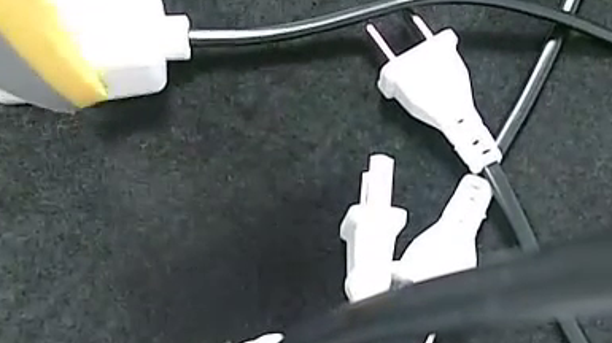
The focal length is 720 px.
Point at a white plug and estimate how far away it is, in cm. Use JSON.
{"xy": [374, 223], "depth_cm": 18.2}
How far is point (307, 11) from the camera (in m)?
0.215
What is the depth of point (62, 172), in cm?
20.4
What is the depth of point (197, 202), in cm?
20.2
